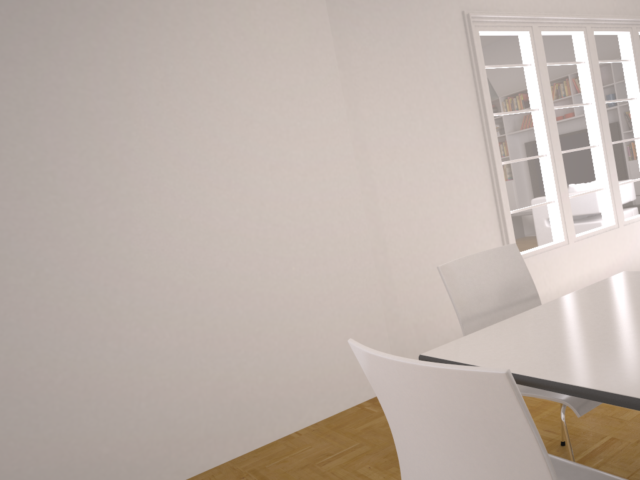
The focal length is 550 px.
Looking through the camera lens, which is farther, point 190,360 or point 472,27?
point 472,27

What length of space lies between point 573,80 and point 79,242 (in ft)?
14.9

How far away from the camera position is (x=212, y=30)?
305 cm

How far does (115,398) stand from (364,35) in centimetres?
277

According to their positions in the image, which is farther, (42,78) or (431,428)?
(42,78)

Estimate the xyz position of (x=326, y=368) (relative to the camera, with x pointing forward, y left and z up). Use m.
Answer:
(3.30, -0.04, -0.83)

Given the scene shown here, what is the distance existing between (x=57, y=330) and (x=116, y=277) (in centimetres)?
35

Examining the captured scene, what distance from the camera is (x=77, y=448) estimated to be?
8.46ft

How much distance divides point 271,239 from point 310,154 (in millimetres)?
579

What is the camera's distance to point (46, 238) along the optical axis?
2562mm

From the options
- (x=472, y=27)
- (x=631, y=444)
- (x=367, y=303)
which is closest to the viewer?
(x=631, y=444)

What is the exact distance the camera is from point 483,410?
101cm

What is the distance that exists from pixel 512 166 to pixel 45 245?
359cm

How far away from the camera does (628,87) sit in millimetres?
5617

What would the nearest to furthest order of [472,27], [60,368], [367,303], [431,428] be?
[431,428]
[60,368]
[367,303]
[472,27]

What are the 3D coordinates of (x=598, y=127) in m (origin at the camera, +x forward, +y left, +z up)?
(5.24, -2.63, 0.96)

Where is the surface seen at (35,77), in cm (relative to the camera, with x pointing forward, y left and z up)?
(258, 132, 70)

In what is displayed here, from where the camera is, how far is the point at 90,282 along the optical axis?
2.65 m

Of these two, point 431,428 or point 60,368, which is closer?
point 431,428

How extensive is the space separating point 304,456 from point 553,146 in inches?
137

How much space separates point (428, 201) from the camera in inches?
159

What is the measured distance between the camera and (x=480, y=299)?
7.40ft

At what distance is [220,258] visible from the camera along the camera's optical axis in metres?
3.00
